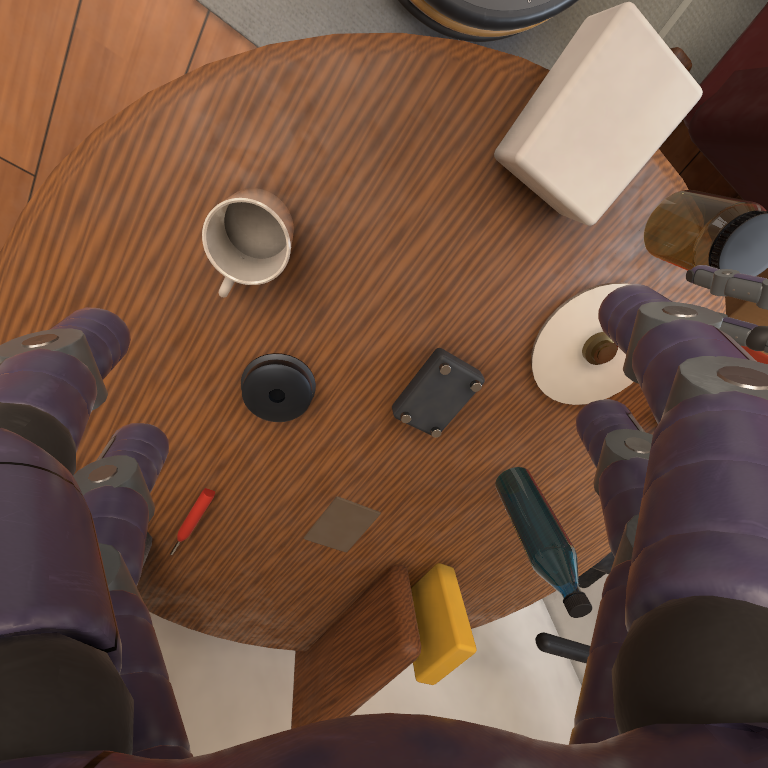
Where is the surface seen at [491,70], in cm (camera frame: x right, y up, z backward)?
(11.8, 34.3, -46.7)

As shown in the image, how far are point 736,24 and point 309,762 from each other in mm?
1748

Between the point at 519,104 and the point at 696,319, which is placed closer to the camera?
the point at 696,319

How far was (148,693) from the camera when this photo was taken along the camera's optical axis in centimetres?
7.9

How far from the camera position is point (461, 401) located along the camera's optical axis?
0.66 metres

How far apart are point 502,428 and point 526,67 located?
0.51 m

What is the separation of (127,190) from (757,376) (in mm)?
587

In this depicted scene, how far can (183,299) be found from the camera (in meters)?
0.56

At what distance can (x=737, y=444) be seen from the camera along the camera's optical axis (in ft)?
0.20

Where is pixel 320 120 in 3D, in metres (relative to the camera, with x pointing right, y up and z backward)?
(-0.070, 0.292, -0.473)

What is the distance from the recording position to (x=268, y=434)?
69.0cm

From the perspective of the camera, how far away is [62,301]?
1.781ft

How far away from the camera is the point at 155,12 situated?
99.9 centimetres

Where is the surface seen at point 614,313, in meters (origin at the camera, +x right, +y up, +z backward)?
(0.072, 0.022, -0.134)

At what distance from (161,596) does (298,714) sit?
16.22 inches

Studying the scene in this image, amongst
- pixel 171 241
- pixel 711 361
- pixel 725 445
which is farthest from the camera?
pixel 171 241

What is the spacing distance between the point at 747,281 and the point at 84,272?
0.71m

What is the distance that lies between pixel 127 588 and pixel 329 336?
0.52 metres

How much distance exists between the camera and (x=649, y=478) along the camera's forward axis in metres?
0.07

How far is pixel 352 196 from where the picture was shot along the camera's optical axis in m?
0.52

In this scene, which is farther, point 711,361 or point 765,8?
point 765,8

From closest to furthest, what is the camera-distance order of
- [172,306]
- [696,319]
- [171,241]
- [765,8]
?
1. [696,319]
2. [171,241]
3. [172,306]
4. [765,8]

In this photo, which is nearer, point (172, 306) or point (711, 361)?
point (711, 361)
